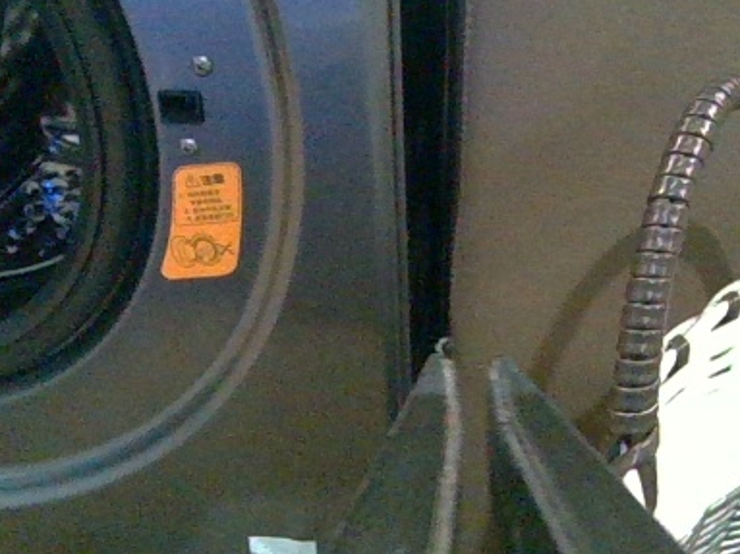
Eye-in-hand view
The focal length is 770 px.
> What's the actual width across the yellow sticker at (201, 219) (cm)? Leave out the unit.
3.3
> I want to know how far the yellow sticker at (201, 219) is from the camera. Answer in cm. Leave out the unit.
34.5
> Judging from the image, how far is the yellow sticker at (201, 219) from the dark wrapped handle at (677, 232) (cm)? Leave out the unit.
21.5
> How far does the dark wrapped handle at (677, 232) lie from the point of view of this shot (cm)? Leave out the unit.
19.9
